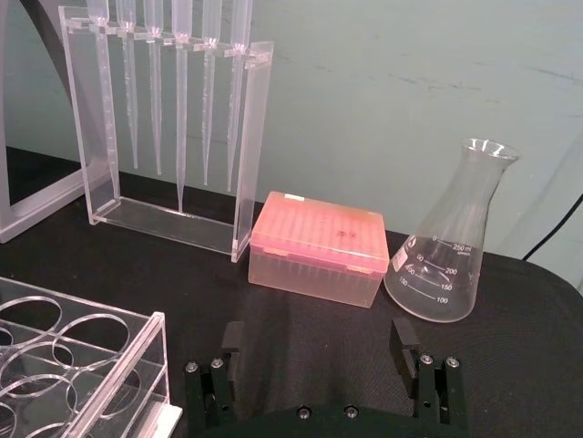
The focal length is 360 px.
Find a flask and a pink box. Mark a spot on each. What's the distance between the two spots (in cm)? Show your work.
Flask: at (445, 242), depth ≈ 29.2 cm
Pink box: at (318, 247), depth ≈ 29.6 cm
Difference in the image plane ≈ 10.4 cm
Depth difference = 29.6 - 29.2 = 0.4 cm
Straight-line distance = √(difference in the image plane² + depth difference²) = √(10.4² + 0.4²) = 10.4 cm
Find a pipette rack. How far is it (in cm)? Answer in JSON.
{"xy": [168, 135], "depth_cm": 74.7}
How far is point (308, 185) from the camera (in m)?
0.76
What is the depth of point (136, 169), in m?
0.80
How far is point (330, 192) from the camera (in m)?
0.76
